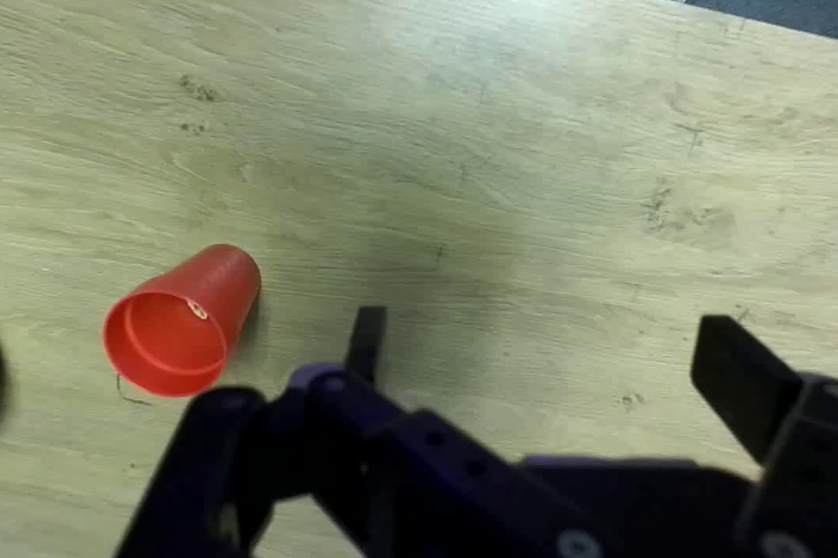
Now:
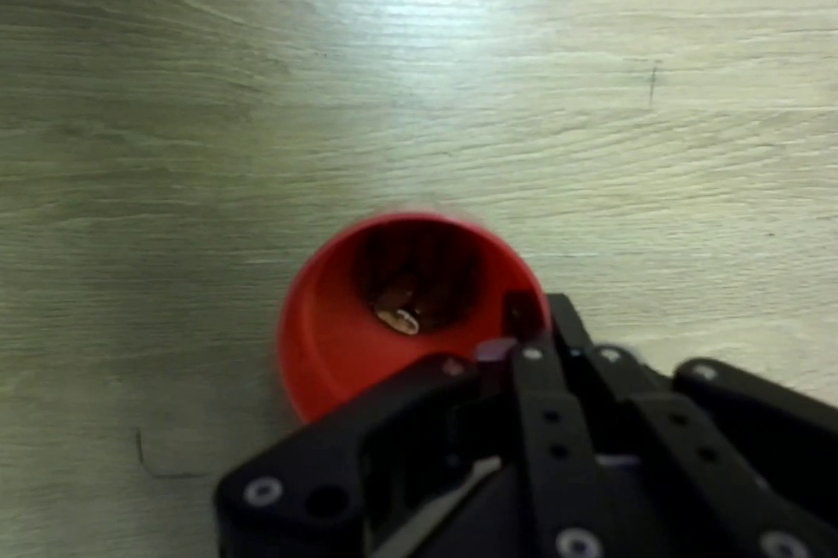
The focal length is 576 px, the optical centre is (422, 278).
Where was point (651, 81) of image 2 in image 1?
[441, 254]
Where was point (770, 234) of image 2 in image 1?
[506, 354]
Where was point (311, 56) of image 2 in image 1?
[243, 202]
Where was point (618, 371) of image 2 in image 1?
on the gripper
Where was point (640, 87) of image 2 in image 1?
[433, 256]
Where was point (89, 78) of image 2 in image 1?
[122, 190]
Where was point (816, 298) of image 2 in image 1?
[532, 397]
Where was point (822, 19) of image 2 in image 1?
[553, 242]
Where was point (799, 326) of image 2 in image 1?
[519, 410]
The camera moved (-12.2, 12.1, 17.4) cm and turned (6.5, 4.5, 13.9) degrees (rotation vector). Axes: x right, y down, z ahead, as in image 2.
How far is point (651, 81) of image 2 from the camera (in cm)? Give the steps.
Match in image 1: (441, 254)
Lens distortion: small
Without the rotation = (441, 254) rotated by (-6.5, -4.5, -13.9) degrees = (398, 320)
Shift in x = 398 − 651 = -253 px
Pixels from centre = 398 − 422 = -24 px
Depth = (focal length × move right − pixels from centre × move ahead) ÷ shift = (576 × (-12.2) − (-24) × 17.4) ÷ (-253) = (-7027.2 − (-417.6)) ÷ (-253) = -6609.6 ÷ (-253) = 26.1 cm
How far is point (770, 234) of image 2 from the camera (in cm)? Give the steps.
Match in image 1: (506, 354)
Lens distortion: small
Without the rotation = (506, 354) rotated by (-6.5, -4.5, -13.9) degrees = (486, 403)
Shift in x = 486 − 770 = -284 px
Pixels from centre = 486 − 422 = 64 px
Depth = (focal length × move right − pixels from centre × move ahead) ÷ shift = (576 × (-12.2) − 64 × 17.4) ÷ (-284) = (-7027.2 − 1113.6) ÷ (-284) = -8140.8 ÷ (-284) = 28.7 cm
